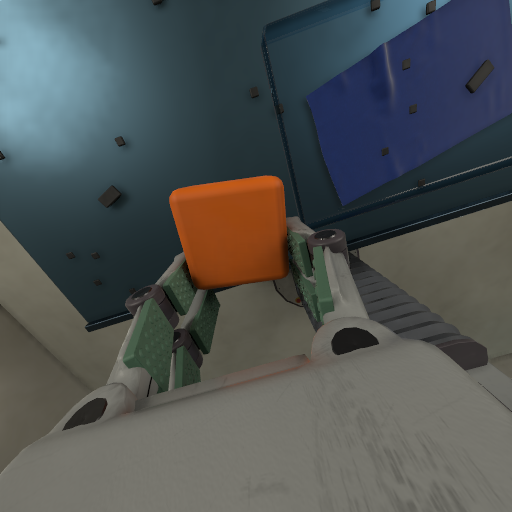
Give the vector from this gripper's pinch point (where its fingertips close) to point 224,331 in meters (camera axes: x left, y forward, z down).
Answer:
(0.278, 1.623, 0.667)

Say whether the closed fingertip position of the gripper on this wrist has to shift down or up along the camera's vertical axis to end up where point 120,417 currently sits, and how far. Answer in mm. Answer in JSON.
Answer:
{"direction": "down", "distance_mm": 17}

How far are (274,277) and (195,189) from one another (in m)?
0.062

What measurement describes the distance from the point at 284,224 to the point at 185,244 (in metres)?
0.053

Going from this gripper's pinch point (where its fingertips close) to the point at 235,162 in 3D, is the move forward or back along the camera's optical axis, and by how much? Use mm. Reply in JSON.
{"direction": "forward", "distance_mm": 348}

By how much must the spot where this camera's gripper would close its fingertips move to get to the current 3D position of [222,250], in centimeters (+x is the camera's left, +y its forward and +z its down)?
(1.2, -2.5, -1.7)

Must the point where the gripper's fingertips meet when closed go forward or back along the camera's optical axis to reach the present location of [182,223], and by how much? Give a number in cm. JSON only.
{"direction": "back", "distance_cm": 3.2}

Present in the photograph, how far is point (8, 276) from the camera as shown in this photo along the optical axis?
4.656ft

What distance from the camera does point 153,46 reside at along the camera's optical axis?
0.387 m

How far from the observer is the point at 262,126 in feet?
1.480

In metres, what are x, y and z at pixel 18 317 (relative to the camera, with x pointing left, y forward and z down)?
(1.902, 1.555, 0.492)

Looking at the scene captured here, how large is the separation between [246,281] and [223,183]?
54 mm

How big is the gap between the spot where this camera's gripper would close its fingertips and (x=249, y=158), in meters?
0.429

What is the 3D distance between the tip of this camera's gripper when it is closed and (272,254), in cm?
3.1

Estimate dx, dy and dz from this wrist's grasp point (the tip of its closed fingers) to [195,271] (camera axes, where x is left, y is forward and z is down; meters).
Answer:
(0.028, -0.021, -0.005)

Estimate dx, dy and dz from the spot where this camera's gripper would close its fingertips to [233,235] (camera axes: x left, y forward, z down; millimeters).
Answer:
(6, -28, -24)

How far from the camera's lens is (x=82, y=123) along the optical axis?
1.399 feet

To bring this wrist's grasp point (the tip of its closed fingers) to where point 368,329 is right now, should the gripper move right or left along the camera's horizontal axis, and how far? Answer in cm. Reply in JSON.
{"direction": "right", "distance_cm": 2.8}

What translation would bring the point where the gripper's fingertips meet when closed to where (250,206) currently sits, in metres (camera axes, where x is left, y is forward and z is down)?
(-0.003, -0.033, -0.038)

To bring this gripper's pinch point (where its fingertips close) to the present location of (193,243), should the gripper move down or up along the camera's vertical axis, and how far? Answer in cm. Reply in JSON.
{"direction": "up", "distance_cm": 2.0}
